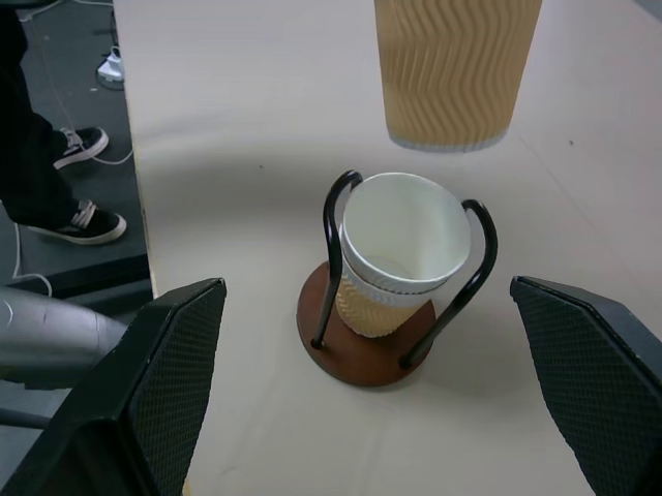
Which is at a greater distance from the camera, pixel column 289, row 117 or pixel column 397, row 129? That's pixel column 289, row 117.
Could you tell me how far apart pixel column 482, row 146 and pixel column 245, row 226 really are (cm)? It's about 22.6cm.
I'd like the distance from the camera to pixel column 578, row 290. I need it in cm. 8.4cm.
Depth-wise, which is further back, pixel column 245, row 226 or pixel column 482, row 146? Pixel column 245, row 226, I'd say.
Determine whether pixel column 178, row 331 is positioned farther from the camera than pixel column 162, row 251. No.
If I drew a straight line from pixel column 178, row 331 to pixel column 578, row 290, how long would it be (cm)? Around 8.0cm, point to point.
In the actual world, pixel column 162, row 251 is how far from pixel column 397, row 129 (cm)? It's about 22.8cm.
